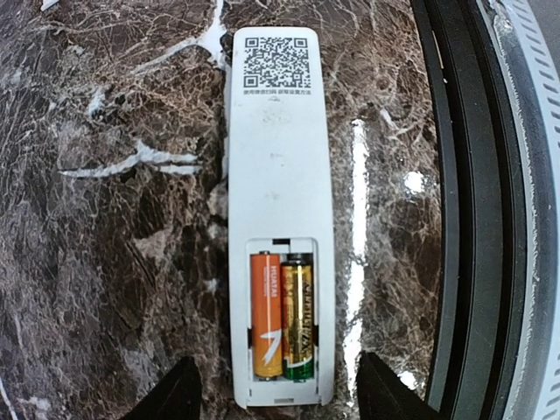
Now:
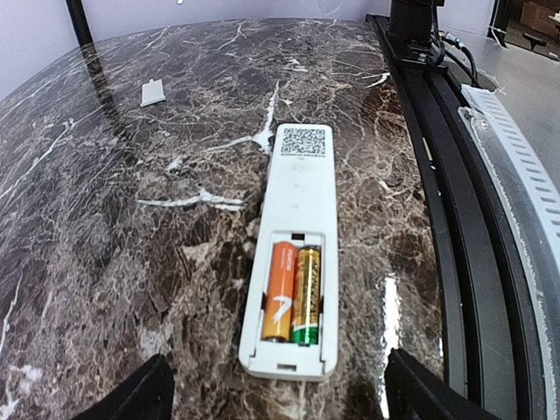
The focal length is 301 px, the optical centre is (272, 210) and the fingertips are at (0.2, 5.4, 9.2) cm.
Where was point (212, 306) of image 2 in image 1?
[188, 317]
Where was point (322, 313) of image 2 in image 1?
[317, 344]
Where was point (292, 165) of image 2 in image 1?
[263, 115]
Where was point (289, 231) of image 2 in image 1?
[269, 238]
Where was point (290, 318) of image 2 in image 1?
[282, 351]
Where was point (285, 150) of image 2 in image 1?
[250, 84]
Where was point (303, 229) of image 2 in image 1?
[287, 235]
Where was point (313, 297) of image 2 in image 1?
[306, 330]
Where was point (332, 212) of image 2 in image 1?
[326, 200]
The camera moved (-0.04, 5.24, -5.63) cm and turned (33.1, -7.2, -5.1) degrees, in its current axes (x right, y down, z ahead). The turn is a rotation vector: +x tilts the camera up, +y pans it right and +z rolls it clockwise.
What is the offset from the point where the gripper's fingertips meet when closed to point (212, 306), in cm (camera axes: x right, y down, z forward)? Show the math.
Same point in image 1: (188, 317)
Lens distortion: small
Without the rotation = (188, 317) rotated by (-33.1, 7.2, 5.1) degrees = (172, 579)
Shift in y = 579 − 306 = 273 px
Pixels from centre = 579 − 210 = 369 px
Depth = (focal length × move down − pixels from centre × move ahead) ÷ shift = (301 × 5.24 − 369 × (-5.63)) ÷ 273 = (1577.24 − (-2077.47)) ÷ 273 = 3654.71 ÷ 273 = 13.4 cm
Right of the camera ≈ -2.8 cm
Down from the camera ≈ 4.5 cm
Offset = (right, down, depth) − fingertips = (-2.8, 4.5, 13.4) − (0.2, 5.4, 9.2) = (-3.0, -0.9, 4.2) cm
Would the fingertips close on that exact spot? no
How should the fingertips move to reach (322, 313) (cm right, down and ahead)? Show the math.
Same point in image 1: (317, 344)
Lens distortion: large, but it mostly cancels out here
Without the rotation = (317, 344) rotated by (-33.1, 7.2, 5.1) degrees = (371, 701)
Shift in y = 701 − 313 = 388 px
Pixels from centre = 701 − 210 = 491 px
Depth = (focal length × move down − pixels from centre × move ahead) ÷ shift = (301 × 5.24 − 491 × (-5.63)) ÷ 388 = (1577.24 − (-2764.33)) ÷ 388 = 4341.57 ÷ 388 = 11.2 cm
Right of the camera ≈ 1.9 cm
Down from the camera ≈ 4.0 cm
Offset = (right, down, depth) − fingertips = (1.9, 4.0, 11.2) − (0.2, 5.4, 9.2) = (1.7, -1.4, 2.0) cm
Would the fingertips close on that exact spot? no
